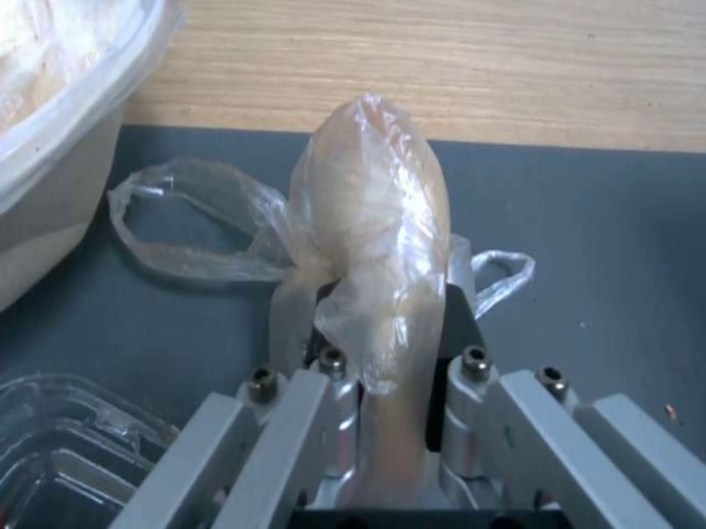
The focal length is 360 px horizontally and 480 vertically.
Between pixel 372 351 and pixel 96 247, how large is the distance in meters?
0.138

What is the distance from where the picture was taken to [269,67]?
0.765 feet

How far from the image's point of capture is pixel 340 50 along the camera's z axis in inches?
9.93

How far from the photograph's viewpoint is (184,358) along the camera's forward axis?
0.463ft

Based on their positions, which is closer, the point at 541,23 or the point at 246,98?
the point at 246,98

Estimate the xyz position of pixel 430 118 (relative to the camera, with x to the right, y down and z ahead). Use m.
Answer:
(0.048, -0.071, 0.227)

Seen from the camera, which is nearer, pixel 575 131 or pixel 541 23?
pixel 575 131

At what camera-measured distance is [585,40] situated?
307mm

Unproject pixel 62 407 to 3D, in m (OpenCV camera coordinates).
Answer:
(-0.103, 0.037, 0.126)

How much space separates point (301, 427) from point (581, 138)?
24.9 cm

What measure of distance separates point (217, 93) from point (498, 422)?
0.208 meters

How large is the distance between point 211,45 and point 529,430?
9.96 inches

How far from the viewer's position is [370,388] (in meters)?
0.092

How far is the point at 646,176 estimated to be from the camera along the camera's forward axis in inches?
8.81

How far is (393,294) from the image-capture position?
96mm

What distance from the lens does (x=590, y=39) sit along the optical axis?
0.310 metres

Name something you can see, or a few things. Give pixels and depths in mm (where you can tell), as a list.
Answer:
- small clear bag [372, 221]
- mat [587, 242]: 190 mm

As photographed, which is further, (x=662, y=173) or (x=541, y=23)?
(x=541, y=23)
